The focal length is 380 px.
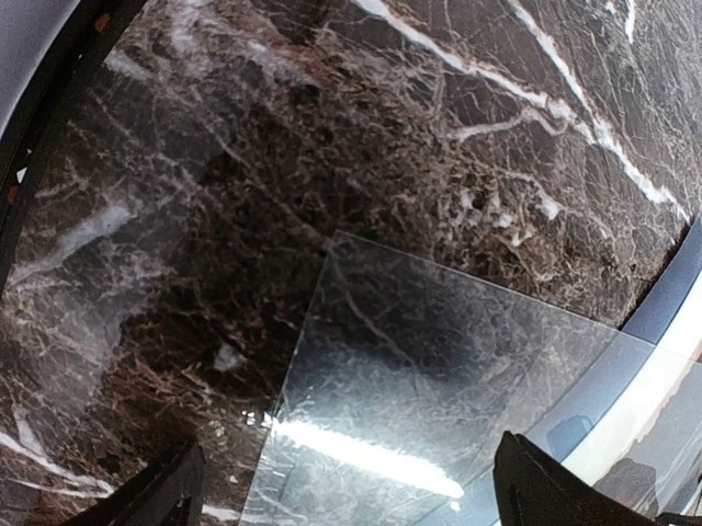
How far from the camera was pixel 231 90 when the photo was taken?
0.257ft

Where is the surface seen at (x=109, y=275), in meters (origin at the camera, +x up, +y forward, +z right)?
(-0.003, 0.080, -0.057)

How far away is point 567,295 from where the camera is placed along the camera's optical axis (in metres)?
0.114

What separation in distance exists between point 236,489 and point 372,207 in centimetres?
9.4

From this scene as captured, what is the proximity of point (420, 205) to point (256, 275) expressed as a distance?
45 millimetres

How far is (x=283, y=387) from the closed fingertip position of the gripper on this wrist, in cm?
2.8

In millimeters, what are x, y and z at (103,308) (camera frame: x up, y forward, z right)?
(-11, 81, -60)

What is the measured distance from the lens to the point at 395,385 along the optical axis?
0.104 meters

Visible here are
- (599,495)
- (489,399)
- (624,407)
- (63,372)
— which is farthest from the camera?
(624,407)

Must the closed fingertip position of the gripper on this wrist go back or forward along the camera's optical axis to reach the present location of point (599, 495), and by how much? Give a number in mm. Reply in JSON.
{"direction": "back", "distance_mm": 38}

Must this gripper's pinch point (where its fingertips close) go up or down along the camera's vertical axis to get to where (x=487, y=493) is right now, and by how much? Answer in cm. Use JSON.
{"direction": "down", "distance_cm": 4.0}

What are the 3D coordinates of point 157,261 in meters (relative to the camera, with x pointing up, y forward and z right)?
(0.001, 0.082, -0.044)

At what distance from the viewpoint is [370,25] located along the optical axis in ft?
0.270

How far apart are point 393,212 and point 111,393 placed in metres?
0.090

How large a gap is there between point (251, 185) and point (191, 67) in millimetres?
33

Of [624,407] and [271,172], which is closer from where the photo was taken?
[271,172]

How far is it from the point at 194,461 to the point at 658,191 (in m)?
0.199

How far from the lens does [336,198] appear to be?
0.294 feet

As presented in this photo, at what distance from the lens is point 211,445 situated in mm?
95

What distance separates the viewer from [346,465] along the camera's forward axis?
10.7 cm

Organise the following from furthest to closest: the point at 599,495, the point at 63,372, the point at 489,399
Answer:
the point at 489,399 > the point at 63,372 > the point at 599,495

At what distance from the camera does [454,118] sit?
0.092 m

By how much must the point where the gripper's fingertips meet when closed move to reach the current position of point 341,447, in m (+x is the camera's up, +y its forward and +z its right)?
(-0.002, 0.013, -0.002)

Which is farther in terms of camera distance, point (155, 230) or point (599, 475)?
point (599, 475)

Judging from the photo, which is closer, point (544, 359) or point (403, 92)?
point (403, 92)

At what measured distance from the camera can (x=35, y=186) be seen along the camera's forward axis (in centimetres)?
7.1

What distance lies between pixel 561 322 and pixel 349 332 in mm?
77
